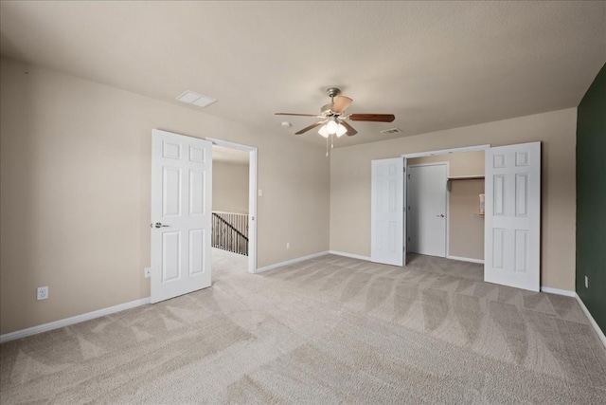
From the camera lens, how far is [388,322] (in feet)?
8.96

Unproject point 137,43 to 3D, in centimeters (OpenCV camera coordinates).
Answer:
(-134, -129, 211)

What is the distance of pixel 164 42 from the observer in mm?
2098

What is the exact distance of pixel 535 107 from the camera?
11.4 feet

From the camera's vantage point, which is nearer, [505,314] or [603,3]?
[603,3]

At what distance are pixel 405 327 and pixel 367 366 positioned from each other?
31.8 inches

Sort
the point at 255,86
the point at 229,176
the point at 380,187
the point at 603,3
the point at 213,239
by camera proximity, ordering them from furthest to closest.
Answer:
the point at 229,176
the point at 213,239
the point at 380,187
the point at 255,86
the point at 603,3

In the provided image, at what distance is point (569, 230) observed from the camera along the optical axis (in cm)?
354

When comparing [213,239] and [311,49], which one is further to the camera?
[213,239]

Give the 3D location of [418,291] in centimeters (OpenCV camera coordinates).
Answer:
(163, 125, 366)

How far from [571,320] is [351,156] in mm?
4212

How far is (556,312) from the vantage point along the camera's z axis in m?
2.99

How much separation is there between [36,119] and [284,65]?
2412mm

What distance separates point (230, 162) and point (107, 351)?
7.21m

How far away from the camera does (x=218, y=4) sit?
1.70 metres

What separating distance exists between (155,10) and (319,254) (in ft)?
16.2

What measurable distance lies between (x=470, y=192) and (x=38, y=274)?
686cm

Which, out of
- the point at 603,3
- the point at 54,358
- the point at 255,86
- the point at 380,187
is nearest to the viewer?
the point at 603,3

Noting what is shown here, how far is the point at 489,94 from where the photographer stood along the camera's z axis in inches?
120

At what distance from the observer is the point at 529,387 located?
1797 mm

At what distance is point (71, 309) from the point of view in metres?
2.67

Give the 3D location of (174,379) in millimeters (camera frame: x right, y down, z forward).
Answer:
(-919, 1268, 1862)

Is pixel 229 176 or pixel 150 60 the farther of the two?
pixel 229 176
